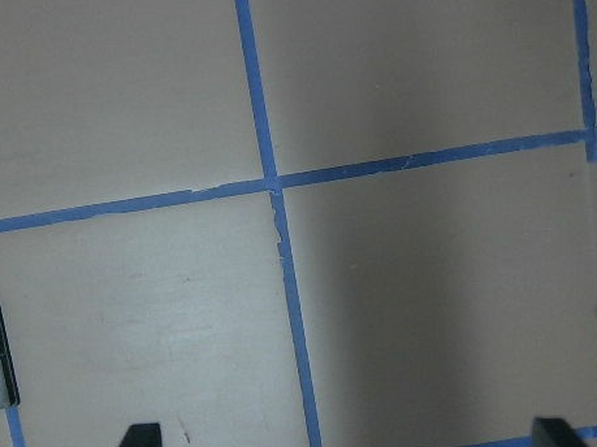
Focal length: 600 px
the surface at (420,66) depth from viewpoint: 44.7 centimetres.
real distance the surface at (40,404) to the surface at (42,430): 2.3 centimetres.
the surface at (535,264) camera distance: 46.9 centimetres.
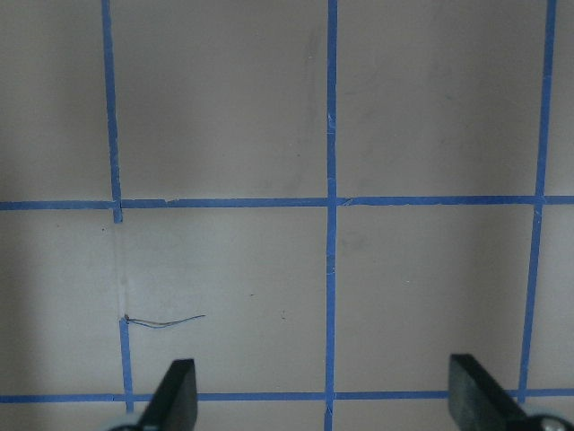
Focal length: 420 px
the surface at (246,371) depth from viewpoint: 50.9 centimetres.
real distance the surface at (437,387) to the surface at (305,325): 18.2 centimetres.
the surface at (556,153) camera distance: 47.2 centimetres.
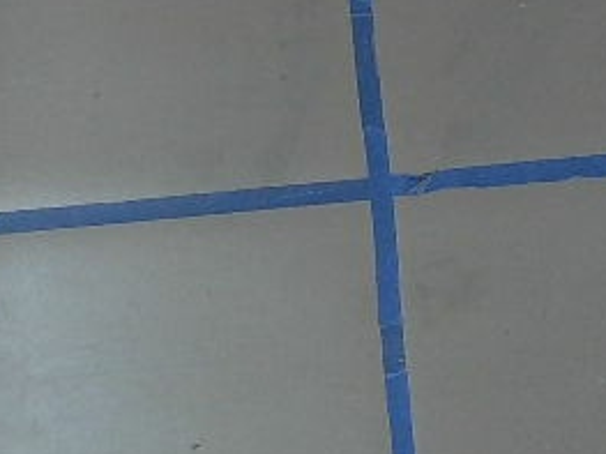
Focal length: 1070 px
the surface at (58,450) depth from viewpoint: 49.5 centimetres.
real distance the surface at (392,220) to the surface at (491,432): 10.6 centimetres.
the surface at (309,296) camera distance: 48.6 centimetres.
